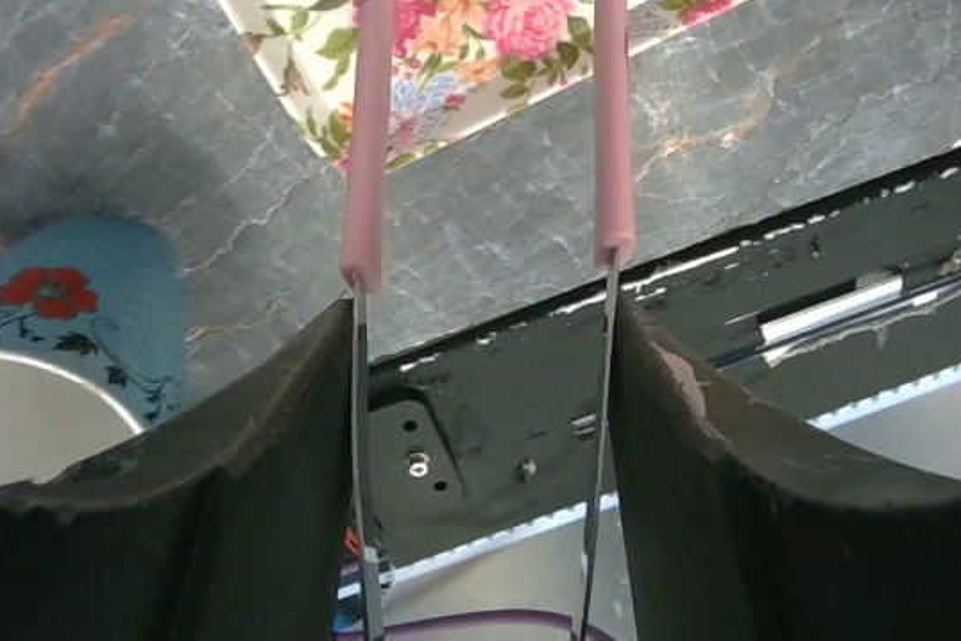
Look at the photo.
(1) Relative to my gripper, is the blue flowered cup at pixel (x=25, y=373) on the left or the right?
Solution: left
